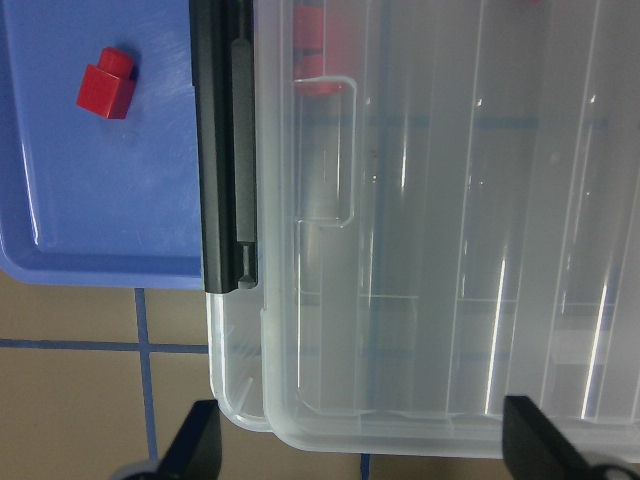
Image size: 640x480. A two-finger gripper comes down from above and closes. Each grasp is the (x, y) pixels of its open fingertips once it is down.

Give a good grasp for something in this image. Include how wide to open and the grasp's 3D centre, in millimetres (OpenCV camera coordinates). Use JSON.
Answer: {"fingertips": [[68, 97], [154, 75]], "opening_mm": 83, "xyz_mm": [-189, -139, 414]}

